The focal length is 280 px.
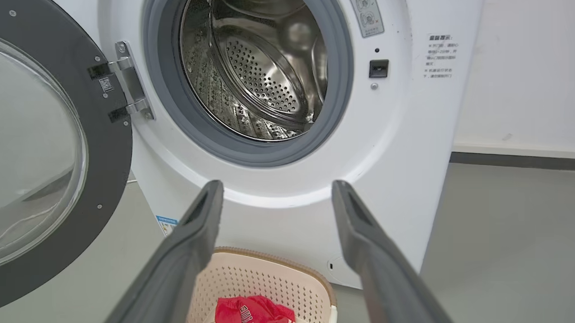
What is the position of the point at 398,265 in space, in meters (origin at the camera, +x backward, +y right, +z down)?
(-0.071, 0.028, 0.027)

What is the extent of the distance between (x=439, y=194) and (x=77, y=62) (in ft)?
1.890

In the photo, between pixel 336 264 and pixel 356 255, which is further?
pixel 336 264

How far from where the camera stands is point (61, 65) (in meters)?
0.385

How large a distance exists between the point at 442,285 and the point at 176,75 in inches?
27.98

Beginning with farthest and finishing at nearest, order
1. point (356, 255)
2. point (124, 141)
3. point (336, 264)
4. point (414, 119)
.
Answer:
1. point (336, 264)
2. point (124, 141)
3. point (414, 119)
4. point (356, 255)

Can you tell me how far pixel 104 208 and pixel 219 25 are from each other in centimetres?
54.9

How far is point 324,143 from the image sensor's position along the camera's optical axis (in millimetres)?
445

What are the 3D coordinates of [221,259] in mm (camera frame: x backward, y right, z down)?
(-563, -140, 206)

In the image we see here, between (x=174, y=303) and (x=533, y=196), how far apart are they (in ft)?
3.493

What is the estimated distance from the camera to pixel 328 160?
454mm

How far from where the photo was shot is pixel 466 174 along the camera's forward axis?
37.02 inches

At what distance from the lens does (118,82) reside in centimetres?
45.9

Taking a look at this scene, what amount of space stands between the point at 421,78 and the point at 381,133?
0.092m

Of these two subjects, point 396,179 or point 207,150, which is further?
point 207,150

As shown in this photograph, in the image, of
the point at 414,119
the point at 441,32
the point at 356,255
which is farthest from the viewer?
the point at 414,119

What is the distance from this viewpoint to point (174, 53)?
48.5cm

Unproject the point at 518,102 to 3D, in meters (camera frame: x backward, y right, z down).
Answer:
(-0.847, 0.691, -0.177)

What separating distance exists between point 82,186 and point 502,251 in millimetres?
921

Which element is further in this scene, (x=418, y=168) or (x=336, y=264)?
(x=336, y=264)

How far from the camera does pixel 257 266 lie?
553 mm

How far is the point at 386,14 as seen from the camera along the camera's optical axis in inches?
12.87

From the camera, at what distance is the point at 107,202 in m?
0.485
